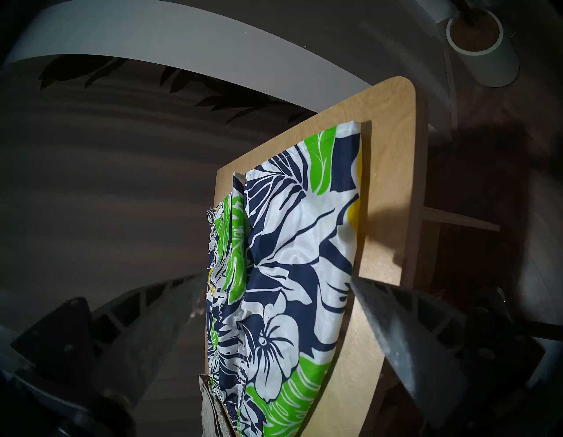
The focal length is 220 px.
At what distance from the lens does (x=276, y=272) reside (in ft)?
0.811

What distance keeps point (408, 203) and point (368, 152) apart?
53 mm

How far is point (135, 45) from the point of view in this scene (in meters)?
0.371

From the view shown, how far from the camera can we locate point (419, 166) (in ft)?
0.428

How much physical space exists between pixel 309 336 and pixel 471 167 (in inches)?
34.29

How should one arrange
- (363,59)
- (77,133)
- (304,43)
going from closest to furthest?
(304,43)
(363,59)
(77,133)

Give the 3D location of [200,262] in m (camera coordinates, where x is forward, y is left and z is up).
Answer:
(1.113, 0.411, -0.240)

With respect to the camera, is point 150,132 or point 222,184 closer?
point 222,184

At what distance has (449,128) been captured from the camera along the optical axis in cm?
70.2

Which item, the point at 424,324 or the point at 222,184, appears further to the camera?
the point at 222,184

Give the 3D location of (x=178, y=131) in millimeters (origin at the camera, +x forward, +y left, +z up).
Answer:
(1030, 502, 428)

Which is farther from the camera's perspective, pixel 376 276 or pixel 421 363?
pixel 376 276

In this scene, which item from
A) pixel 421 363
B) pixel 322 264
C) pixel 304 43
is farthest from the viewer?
pixel 304 43

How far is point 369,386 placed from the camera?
0.452 ft

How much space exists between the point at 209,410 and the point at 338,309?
637mm

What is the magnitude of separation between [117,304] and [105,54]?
0.616 metres

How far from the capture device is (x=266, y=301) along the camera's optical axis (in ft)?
0.944

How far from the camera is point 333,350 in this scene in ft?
0.530

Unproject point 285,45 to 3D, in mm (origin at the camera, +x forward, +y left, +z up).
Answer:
(390, -14, 342)

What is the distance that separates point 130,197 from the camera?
0.947 m

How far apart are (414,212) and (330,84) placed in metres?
0.504

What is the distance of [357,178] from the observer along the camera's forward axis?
0.500 ft

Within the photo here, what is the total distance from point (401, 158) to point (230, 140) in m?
1.134
